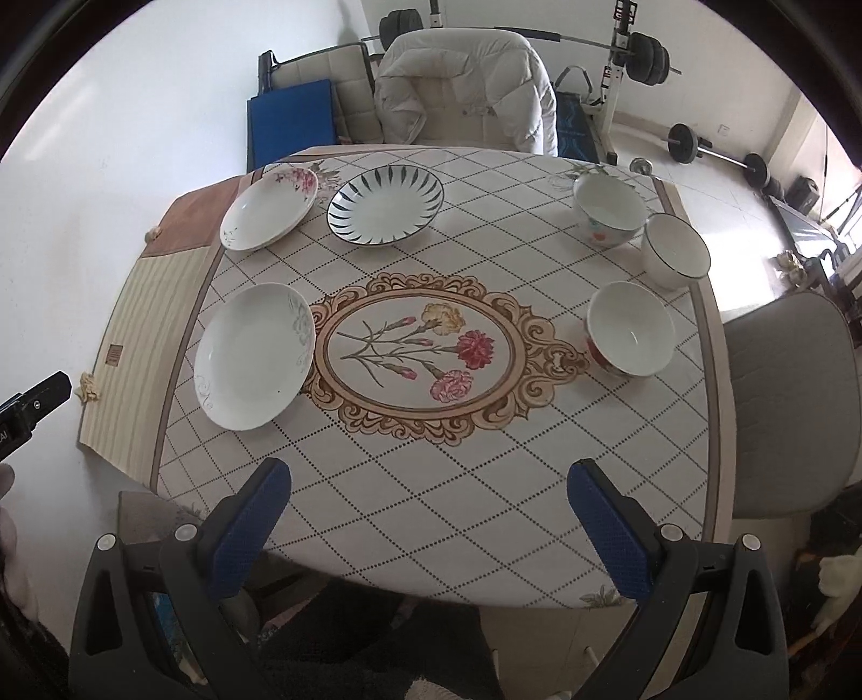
Operator: If a camera's view just spans the white plate at <252, 361>, would the red flower at <474, 346> at that same distance fit inside it too?
Robot: Yes.
Operator: For a close-range photo scan at the same distance, which of the red flower at <474, 346> or the white plate at <252, 361> would take fewer shots to cover completely?
Robot: The red flower.
Operator: From the middle of the image, which direction, left or right, should a sideways sweep go so that it meets the white plate at <252, 361> on its way to the border?
Robot: Left.
